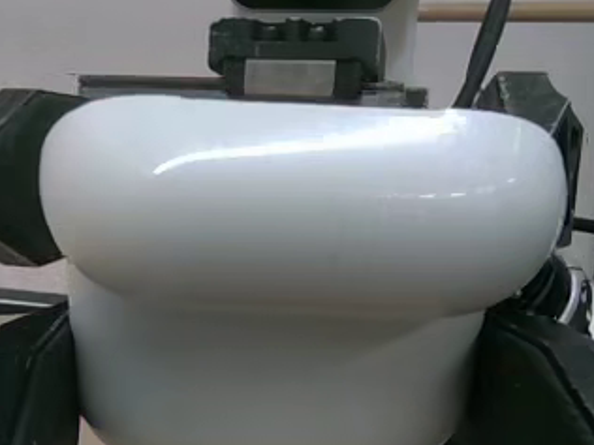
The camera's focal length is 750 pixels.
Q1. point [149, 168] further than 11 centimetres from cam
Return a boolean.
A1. False

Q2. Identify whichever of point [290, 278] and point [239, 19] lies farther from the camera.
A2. Point [239, 19].

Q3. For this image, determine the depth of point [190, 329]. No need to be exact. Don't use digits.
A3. Eight centimetres.

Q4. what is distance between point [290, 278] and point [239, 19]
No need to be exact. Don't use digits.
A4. Ten centimetres.

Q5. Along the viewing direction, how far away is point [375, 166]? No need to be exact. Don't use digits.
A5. Seven centimetres.

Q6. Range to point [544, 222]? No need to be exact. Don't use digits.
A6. Eight centimetres.

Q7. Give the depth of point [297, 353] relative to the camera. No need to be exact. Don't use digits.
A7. Eight centimetres.

